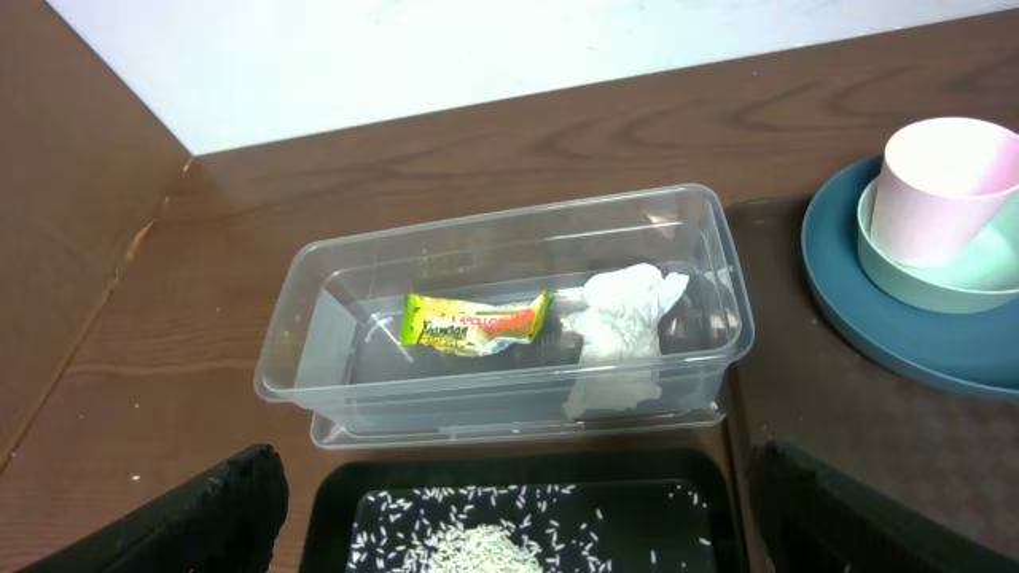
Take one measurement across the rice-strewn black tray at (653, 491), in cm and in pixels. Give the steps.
Real size: about 28.2 cm
Edges: (312, 511), (730, 511)
Apparent size = 730 - 312 = 418 px
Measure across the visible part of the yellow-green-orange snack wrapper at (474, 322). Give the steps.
Real size: about 4.5 cm
Edges: (474, 303), (476, 355)
Apparent size = sqrt((476 - 474)^2 + (355 - 303)^2) = 52 px
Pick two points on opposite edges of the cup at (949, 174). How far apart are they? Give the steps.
Real size: about 9.7 cm
Edges: (935, 264), (958, 118)
Apparent size = sqrt((958 - 935)^2 + (264 - 118)^2) = 148 px
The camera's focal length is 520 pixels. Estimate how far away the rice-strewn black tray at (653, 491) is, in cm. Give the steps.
Depth = focal length * real size / apparent size = 520 * 28.2 / 418 = 35.1 cm
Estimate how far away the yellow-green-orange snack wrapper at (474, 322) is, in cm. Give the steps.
Depth = focal length * real size / apparent size = 520 * 4.5 / 52 = 45.0 cm
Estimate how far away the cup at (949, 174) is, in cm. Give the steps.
Depth = focal length * real size / apparent size = 520 * 9.7 / 148 = 34.1 cm
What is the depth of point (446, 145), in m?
0.61
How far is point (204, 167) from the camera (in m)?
0.72
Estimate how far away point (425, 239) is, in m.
0.40
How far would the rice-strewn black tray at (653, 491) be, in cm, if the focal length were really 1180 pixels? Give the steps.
Depth = focal length * real size / apparent size = 1180 * 28.2 / 418 = 79.6 cm
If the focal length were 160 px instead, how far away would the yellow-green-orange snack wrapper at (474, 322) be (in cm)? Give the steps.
Depth = focal length * real size / apparent size = 160 * 4.5 / 52 = 13.8 cm
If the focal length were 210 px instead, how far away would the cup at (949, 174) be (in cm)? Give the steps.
Depth = focal length * real size / apparent size = 210 * 9.7 / 148 = 13.8 cm
